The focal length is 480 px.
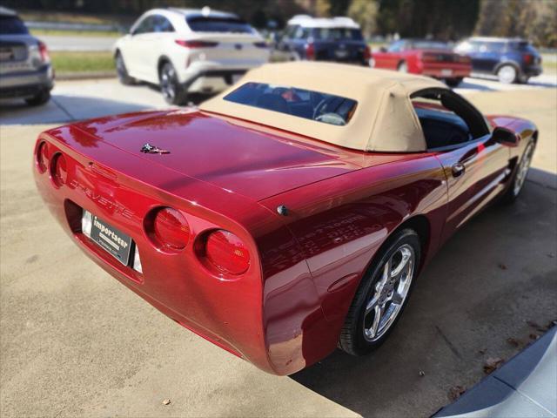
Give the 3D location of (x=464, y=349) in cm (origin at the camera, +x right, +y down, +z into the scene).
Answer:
(105, 80, 272)

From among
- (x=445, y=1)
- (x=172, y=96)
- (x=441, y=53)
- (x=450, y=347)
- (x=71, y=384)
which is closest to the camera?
(x=71, y=384)

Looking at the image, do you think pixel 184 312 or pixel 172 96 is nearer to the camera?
pixel 184 312

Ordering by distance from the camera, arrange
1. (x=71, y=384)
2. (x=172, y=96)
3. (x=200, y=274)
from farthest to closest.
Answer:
(x=172, y=96), (x=71, y=384), (x=200, y=274)

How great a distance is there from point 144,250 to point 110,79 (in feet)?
34.1

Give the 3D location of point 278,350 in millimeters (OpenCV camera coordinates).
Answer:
(2, 556, 1884)

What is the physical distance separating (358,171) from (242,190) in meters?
0.66

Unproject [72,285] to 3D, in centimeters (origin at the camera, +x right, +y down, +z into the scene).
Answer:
(-132, 49, 307)

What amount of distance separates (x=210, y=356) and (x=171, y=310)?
21.2 inches

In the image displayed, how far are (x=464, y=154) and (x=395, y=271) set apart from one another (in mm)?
1086

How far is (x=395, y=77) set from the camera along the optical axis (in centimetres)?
331

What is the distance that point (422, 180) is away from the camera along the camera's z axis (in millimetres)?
2641

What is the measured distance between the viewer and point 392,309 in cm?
269

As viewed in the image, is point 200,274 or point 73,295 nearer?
point 200,274

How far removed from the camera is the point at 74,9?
45.1 meters

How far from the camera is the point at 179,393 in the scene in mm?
2293

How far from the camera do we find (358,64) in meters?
12.7

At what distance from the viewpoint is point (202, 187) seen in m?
2.01

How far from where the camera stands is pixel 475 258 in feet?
12.4

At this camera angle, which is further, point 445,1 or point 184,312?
point 445,1

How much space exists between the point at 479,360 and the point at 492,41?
15.4 meters

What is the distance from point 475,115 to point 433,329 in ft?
5.76

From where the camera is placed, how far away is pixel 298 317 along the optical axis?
6.20 feet
